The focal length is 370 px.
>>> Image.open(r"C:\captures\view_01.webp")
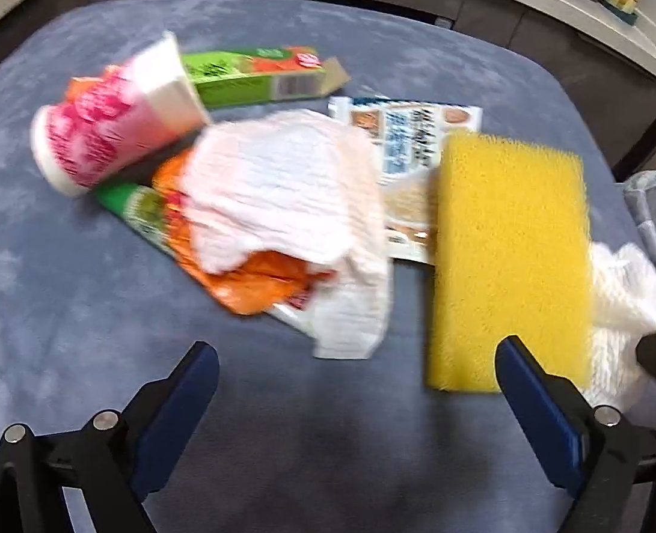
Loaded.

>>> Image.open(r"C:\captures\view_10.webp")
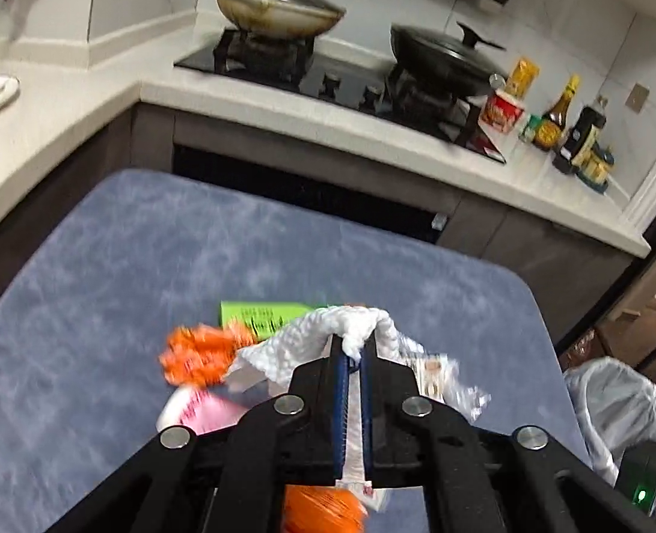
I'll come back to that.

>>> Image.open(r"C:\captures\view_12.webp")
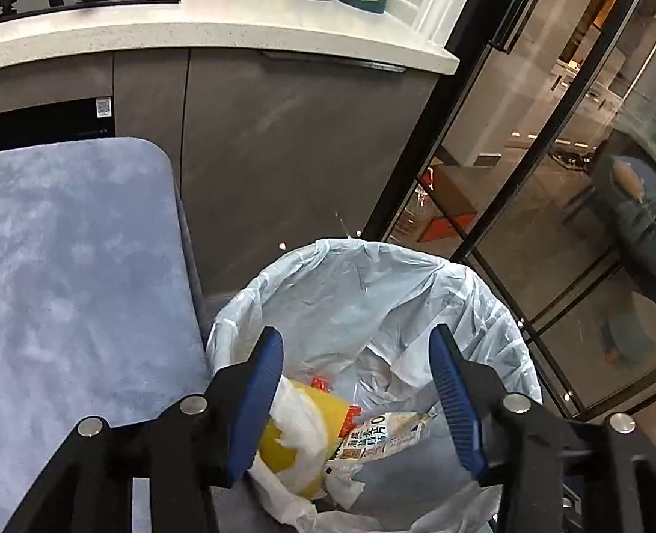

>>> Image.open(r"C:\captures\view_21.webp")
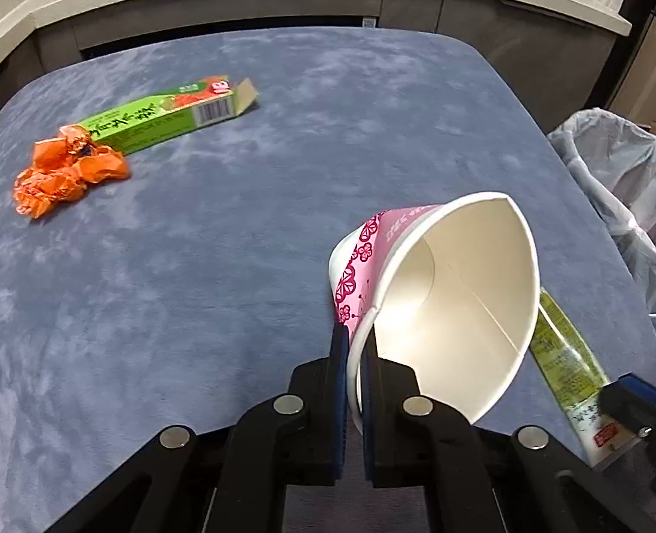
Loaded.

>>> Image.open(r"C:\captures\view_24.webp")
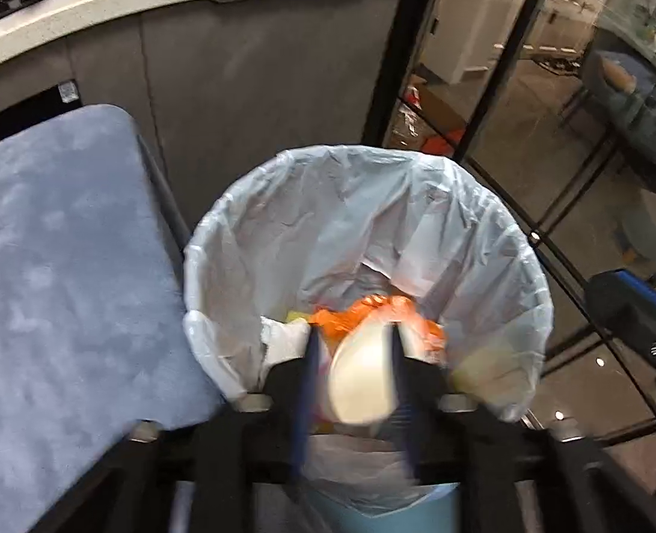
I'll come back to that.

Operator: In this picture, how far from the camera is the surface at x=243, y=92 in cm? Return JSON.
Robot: {"value_cm": 62.5}
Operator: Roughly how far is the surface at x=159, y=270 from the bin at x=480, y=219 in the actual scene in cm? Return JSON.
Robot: {"value_cm": 24.4}
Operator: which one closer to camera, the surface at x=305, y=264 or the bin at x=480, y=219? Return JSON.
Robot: {"value": "bin at x=480, y=219"}
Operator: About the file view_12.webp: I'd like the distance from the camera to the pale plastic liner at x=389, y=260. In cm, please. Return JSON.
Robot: {"value_cm": 32.0}
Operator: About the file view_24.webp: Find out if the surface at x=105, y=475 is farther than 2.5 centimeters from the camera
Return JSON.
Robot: {"value": true}
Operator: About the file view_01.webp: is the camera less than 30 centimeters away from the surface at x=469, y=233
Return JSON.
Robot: {"value": true}
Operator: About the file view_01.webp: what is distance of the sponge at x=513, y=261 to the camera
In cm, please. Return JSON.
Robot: {"value_cm": 14.9}
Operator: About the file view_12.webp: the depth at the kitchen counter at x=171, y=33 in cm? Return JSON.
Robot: {"value_cm": 40.4}
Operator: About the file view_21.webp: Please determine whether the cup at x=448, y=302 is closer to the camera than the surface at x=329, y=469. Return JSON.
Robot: {"value": false}
